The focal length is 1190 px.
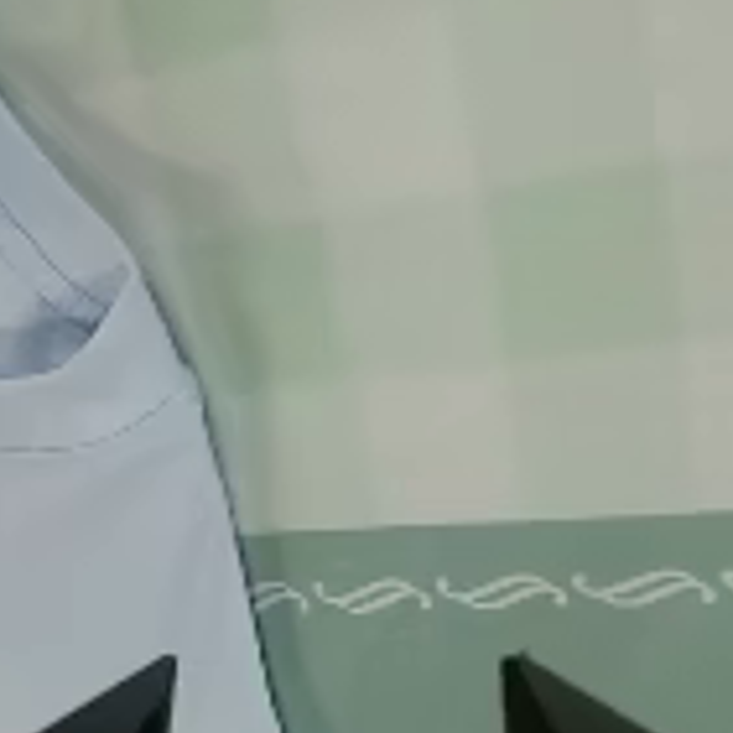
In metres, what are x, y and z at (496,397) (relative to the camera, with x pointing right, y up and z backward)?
(0.032, -0.008, -0.296)

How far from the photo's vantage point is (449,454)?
305 mm

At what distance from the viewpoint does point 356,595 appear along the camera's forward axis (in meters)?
0.327

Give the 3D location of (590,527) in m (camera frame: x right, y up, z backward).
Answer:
(0.056, -0.041, -0.299)

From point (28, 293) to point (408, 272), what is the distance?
11.0 centimetres

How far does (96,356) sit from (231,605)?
8.1 cm

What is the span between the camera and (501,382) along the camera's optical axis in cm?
29.4

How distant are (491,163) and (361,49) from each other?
0.040 meters

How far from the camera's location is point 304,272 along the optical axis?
0.988 feet

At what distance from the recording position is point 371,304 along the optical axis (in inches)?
11.74

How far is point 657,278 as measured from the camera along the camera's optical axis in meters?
0.274

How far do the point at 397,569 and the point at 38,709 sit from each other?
0.468 feet

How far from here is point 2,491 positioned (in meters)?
0.356

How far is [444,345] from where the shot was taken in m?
0.295

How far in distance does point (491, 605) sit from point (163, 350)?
11.1 centimetres

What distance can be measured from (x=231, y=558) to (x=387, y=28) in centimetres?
15.0

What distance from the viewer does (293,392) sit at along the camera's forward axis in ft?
1.027

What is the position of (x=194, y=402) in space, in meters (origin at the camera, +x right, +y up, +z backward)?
(-0.047, -0.010, -0.323)
